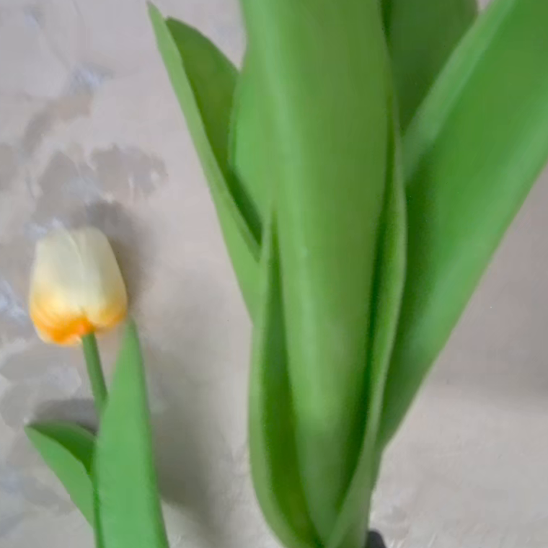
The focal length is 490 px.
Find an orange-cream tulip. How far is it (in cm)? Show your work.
Position in the image: (75, 281)
Edge pixels: (53, 232), (89, 333)
Span in the image = √((89 − 53)² + (333 − 232)²) = 107 px
Real span ≈ 4.3 cm
Depth = focal length × real span ÷ span in the image = 490 × 4.3 ÷ 107 = 19.7 cm
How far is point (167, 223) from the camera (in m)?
0.21
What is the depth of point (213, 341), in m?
0.20
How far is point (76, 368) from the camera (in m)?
0.20
